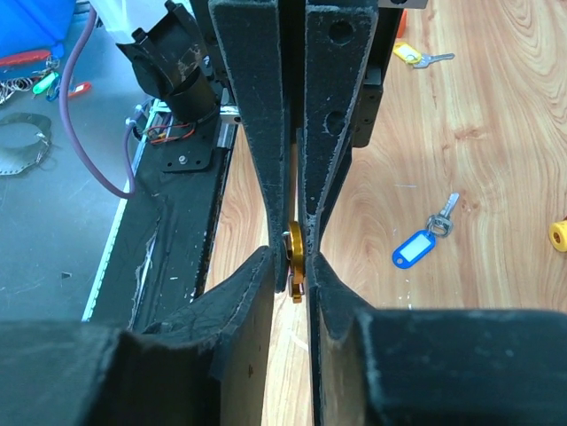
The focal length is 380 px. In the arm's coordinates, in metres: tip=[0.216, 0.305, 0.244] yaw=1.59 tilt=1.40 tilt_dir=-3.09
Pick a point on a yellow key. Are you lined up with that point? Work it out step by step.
Yellow key: at (403, 53)
Going straight down, the gripper lands at: (293, 264)
Offset right in the picture ≈ 0.100 m
Offset up in the picture ≈ 0.370 m
Picture right, in the arm's axes = (cos(yaw), sin(yaw)) = (cos(1.59), sin(1.59)) = (-0.019, 1.000)
Picture up, in the arm's axes = (-sin(yaw), cos(yaw)) = (-1.000, -0.019)
Move = offset right · picture right + offset up · picture up = 0.100 · (-0.019, 1.000) + 0.370 · (-1.000, -0.019) = (-0.372, 0.093) m
Goal = tip + move = (0.216, 0.305) + (-0.372, 0.093) = (-0.156, 0.398) m
Length of the move = √((-0.372)² + 0.093²) = 0.383 m
Lined up (within 0.02 m)? 0.383 ≥ 0.02, so no
